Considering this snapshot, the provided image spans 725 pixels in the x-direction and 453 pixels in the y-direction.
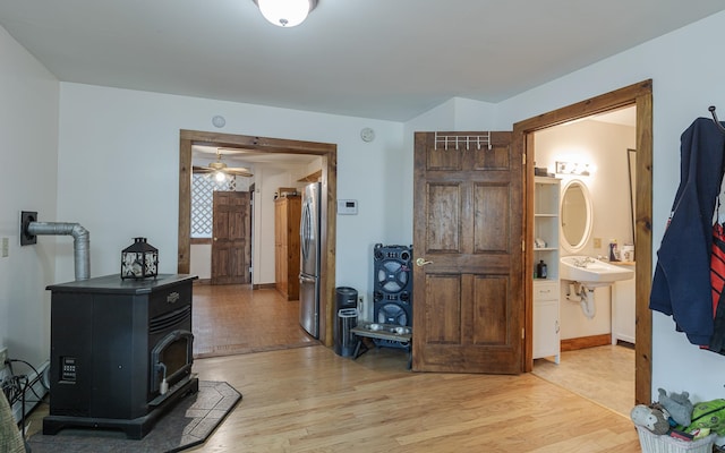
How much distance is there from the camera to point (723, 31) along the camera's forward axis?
6.50ft

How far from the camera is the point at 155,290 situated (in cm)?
219

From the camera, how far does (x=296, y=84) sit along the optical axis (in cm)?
308

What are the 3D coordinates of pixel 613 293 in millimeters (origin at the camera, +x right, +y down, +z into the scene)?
(2823, 758, 4102)

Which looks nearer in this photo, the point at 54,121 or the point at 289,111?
the point at 54,121

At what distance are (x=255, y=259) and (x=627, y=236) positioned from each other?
6.14 metres

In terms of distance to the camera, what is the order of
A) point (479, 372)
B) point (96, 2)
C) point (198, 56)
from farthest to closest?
point (479, 372) > point (198, 56) > point (96, 2)

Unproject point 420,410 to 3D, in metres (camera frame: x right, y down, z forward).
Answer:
(0.40, 1.25, 2.47)

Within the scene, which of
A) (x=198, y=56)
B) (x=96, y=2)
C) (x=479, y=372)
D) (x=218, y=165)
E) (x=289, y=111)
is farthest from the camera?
(x=218, y=165)

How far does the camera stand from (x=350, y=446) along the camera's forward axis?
6.74ft

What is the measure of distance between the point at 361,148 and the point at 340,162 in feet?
1.00

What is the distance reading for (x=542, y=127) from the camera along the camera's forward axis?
121 inches

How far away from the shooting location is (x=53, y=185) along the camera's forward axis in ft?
9.64

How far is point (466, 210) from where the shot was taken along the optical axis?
3.17 m

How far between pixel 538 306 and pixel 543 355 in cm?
45

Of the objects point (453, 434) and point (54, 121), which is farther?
point (54, 121)

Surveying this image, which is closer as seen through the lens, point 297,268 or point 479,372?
point 479,372

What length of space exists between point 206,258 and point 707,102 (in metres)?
8.02

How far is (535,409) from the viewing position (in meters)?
2.53

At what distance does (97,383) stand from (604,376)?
3797 mm

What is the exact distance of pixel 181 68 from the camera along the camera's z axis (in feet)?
9.12

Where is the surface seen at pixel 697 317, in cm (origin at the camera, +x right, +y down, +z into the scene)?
(165, 45, 179)

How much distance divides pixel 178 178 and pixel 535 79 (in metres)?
3.19
